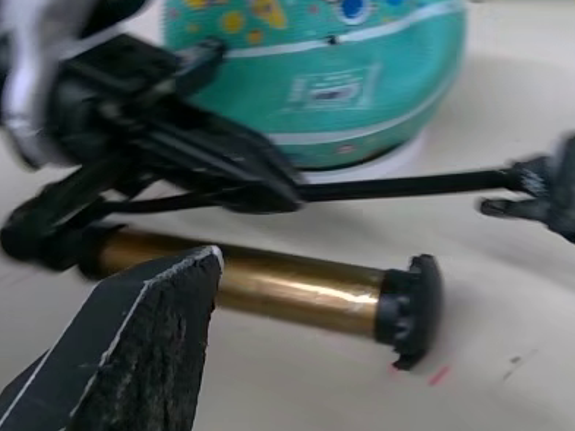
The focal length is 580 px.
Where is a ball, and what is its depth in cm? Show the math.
Location: (319, 13)
Opposite edges: (163, 26), (465, 26)
Size in the image = 465 - 163 = 302 px
Physical size ≈ 16.1 cm
Distance = focal length × physical size / size in the image = 580 × 16.1 / 302 = 30.9 cm
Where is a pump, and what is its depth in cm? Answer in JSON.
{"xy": [259, 284], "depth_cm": 24.8}
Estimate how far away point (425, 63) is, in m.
0.287
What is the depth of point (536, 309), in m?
0.237
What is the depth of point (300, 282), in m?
0.242
